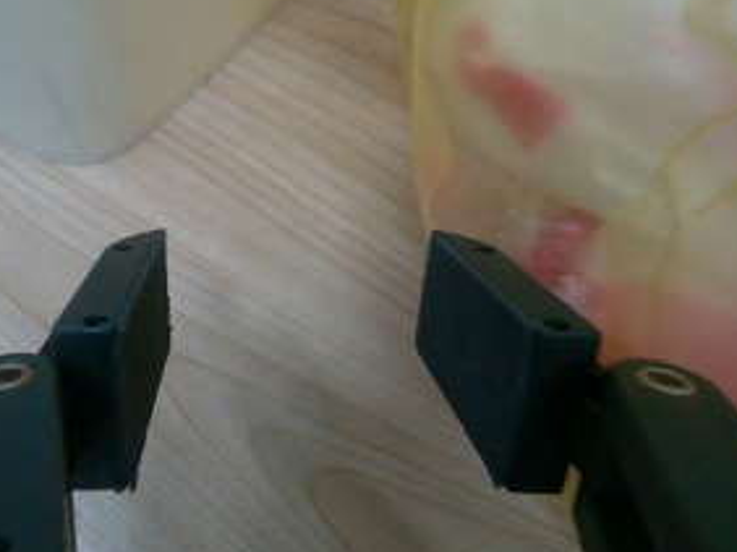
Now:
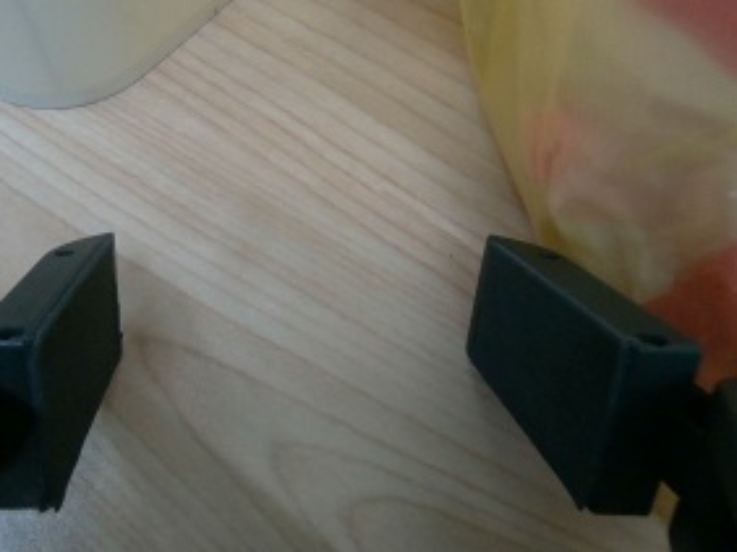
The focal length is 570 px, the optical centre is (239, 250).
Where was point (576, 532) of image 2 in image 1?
[484, 494]
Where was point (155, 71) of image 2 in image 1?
[159, 131]
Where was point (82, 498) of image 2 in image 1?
hidden
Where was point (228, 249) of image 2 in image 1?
[218, 278]
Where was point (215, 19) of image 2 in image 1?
[207, 84]
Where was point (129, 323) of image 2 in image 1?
hidden
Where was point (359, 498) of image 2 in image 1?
[317, 470]
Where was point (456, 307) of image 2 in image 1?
[398, 321]
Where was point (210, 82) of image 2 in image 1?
[203, 139]
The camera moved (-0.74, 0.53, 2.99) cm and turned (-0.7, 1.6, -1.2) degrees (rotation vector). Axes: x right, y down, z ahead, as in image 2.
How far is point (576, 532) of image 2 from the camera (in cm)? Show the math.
Same point in image 1: (484, 494)
Lens distortion: small
With the camera's turn undone = (484, 494) rotated by (0.7, -1.6, 1.2) degrees = (459, 488)
Shift in x = 459 - 576 = -117 px
Pixels from centre = 459 - 239 = 220 px
Depth = (focal length × move right - pixels from centre × move ahead) / shift = (570 × (-0.74) - 220 × 2.99) / (-117) = (-421.8 - 657.8) / (-117) = -1079.6 / (-117) = 9.2 cm
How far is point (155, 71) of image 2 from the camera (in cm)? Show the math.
Same point in image 1: (159, 131)
Lens distortion: small
With the camera's turn undone = (159, 131) rotated by (0.7, -1.6, 1.2) degrees = (145, 121)
Shift in y = 121 - 71 = 50 px
Pixels from centre = 121 - 250 = -129 px
Depth = (focal length × move down - pixels from centre × move ahead) / shift = (570 × 0.53 - (-129) × 2.99) / 50 = (302.1 - (-385.71)) / 50 = 687.81 / 50 = 13.8 cm
